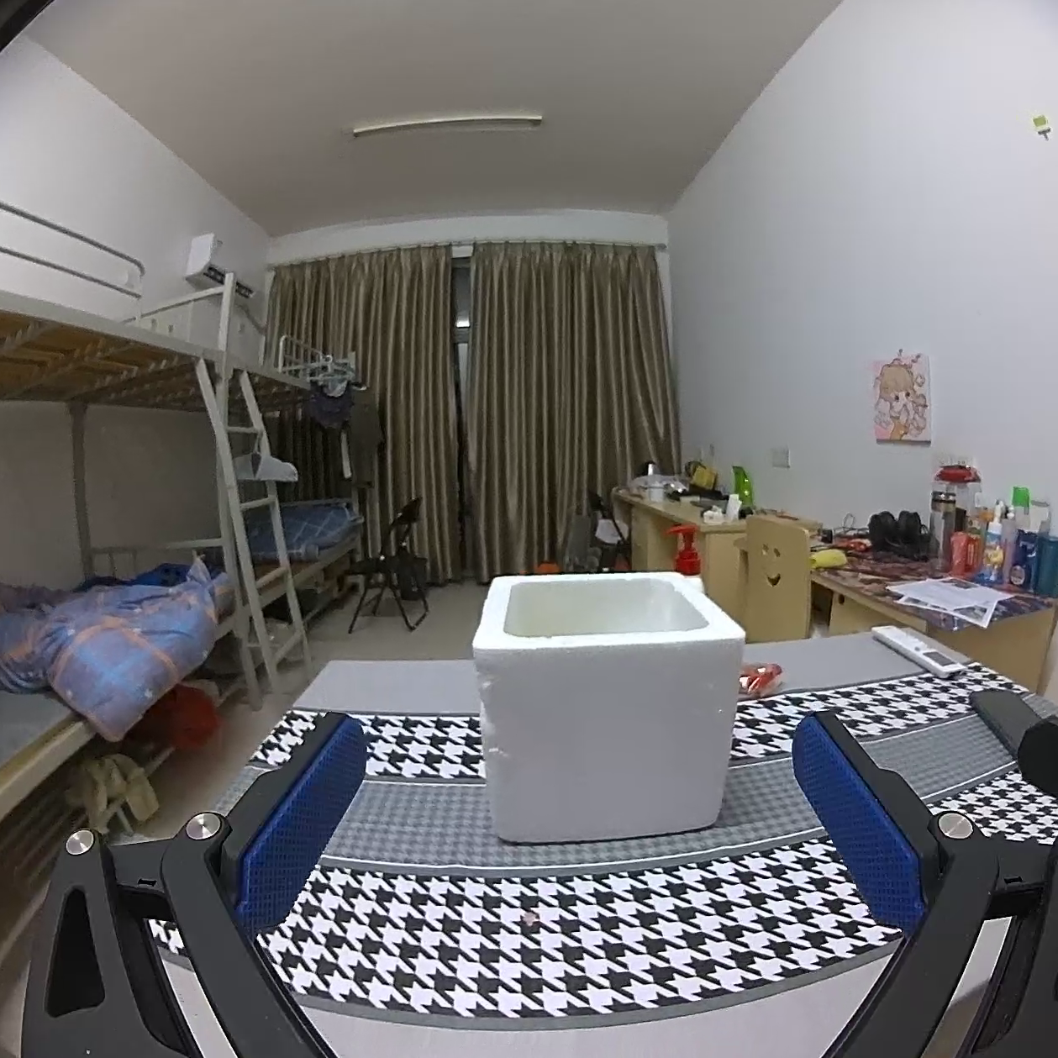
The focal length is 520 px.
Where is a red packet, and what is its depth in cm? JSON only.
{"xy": [760, 676], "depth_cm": 56.8}
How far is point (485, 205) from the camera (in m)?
3.43
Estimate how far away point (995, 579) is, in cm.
101.5
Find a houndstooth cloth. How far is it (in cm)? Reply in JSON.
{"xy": [539, 944], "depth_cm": 24.8}
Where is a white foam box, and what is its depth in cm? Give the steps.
Pixel: (607, 701)
Endpoints: (480, 711), (736, 704)
Size in pixels = √((736 − 480)² + (711 − 704)²) = 256 px
Real size ≈ 16.7 cm
Depth = focal length × real size / size in pixels = 520 × 16.7 / 256 = 33.9 cm
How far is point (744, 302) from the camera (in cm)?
259.4
